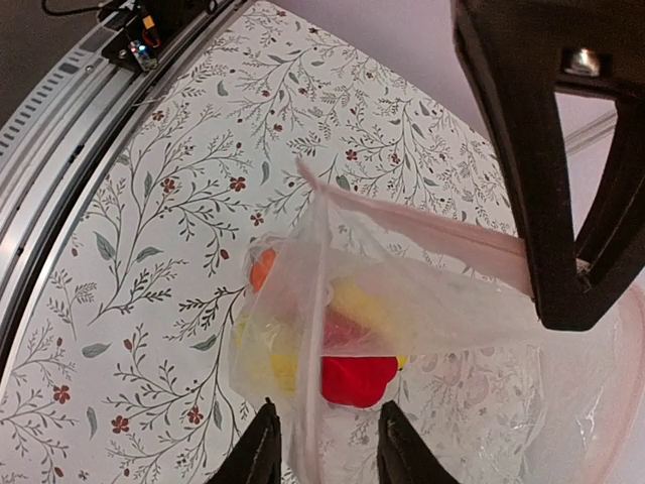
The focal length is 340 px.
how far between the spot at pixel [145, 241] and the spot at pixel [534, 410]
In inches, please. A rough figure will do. 25 in
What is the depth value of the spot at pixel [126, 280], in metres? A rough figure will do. 0.29 m
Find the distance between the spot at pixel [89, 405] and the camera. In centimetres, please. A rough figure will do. 24 cm
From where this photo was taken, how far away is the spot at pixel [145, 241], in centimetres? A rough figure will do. 31 cm
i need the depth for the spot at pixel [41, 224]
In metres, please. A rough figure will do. 0.26 m
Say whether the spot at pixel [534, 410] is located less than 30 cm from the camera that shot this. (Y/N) N
